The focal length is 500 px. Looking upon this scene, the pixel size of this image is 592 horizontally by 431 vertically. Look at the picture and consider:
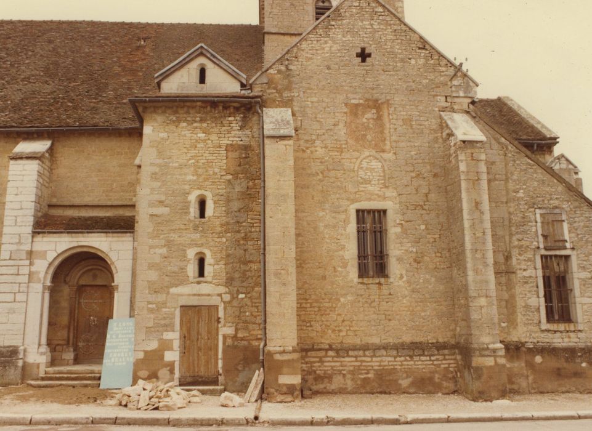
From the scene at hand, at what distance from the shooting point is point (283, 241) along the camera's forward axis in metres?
10.7

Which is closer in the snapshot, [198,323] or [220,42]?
[198,323]

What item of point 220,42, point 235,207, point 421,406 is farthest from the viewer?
point 220,42

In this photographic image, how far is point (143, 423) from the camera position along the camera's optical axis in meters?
8.75

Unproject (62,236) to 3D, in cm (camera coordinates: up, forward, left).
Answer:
(-56, 1313, 614)

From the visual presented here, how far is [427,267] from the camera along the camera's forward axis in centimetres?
1179

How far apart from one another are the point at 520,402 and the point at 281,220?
20.5 ft

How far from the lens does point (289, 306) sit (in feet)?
34.4

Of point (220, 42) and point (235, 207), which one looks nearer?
point (235, 207)

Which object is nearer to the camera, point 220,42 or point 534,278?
point 534,278

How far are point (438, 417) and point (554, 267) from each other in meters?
5.53

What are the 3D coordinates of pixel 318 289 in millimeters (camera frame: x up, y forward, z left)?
(-1686, 11438, -508)

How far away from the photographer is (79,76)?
633 inches

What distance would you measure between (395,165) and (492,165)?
2.44 meters

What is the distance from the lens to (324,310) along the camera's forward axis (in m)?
11.4

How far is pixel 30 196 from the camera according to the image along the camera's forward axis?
13.4 metres

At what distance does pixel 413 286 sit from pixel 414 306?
454 millimetres

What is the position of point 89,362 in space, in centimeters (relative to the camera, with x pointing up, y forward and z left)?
(-402, 1365, 566)

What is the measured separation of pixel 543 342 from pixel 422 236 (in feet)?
12.1

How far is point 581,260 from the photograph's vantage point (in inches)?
482

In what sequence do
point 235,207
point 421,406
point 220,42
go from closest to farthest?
point 421,406 < point 235,207 < point 220,42

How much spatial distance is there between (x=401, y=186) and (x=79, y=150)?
9.22 m

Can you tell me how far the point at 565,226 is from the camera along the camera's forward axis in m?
12.3
